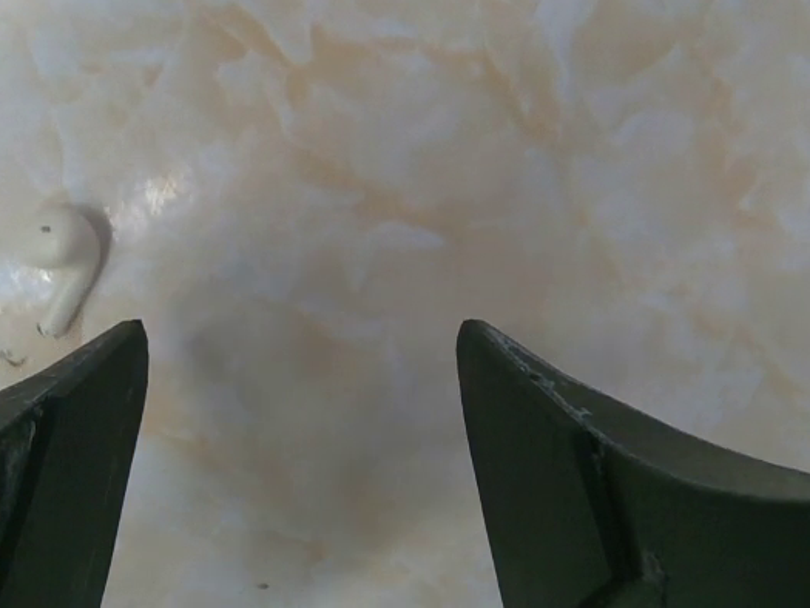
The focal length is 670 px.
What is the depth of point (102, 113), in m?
0.16
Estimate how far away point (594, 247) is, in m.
0.17
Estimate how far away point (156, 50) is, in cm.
16.1
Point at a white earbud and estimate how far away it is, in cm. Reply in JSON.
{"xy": [67, 244], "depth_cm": 16.4}
